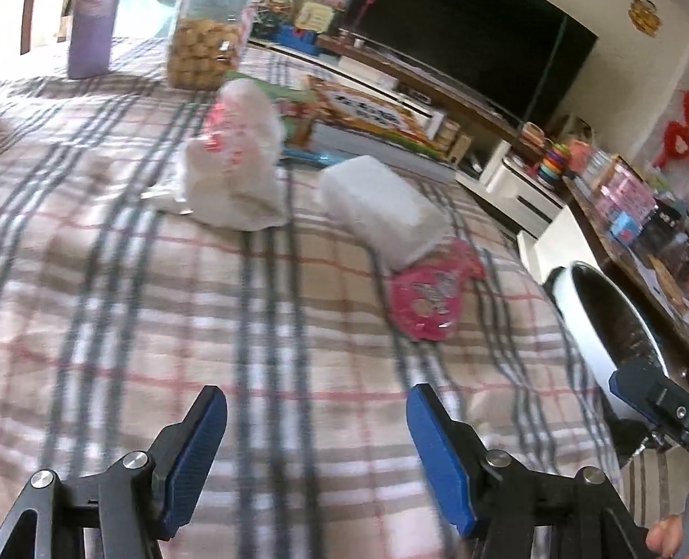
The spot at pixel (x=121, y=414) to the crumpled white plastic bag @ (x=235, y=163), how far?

13.0 cm

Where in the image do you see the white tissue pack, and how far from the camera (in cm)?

(x=382, y=208), 20.7 cm

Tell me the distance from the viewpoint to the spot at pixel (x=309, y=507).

10.9 cm

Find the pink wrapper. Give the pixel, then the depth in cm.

(x=427, y=296), 19.6 cm

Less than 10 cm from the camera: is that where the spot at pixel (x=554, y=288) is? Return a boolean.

false

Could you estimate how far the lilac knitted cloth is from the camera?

This image doesn't seem to have a lilac knitted cloth in it.

